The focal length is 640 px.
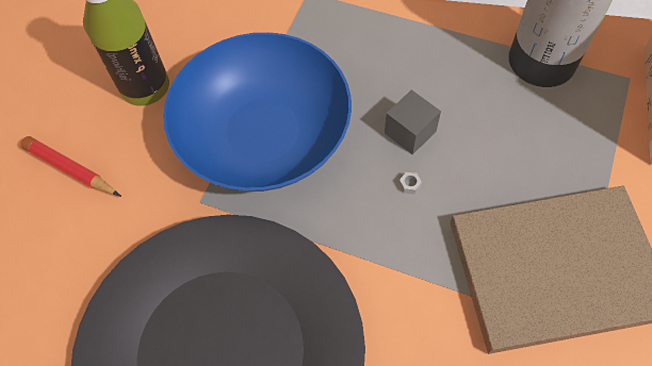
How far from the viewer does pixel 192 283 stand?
0.611 meters

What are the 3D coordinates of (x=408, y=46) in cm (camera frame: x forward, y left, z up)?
(73.7, -9.5, 15.8)

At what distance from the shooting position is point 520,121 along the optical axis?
0.686 metres

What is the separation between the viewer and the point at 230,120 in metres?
0.693

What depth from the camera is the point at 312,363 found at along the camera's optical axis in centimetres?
57.1

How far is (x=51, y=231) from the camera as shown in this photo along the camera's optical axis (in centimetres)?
64.6

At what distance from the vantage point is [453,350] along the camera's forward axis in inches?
22.82

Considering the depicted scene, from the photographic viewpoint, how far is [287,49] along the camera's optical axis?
69.5 centimetres

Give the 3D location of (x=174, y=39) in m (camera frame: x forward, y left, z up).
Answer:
(0.753, 0.179, 0.169)

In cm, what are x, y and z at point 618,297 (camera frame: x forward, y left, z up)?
(57.6, -26.4, -10.3)

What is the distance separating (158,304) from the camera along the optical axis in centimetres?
60.2

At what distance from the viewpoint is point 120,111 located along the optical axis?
0.709 metres
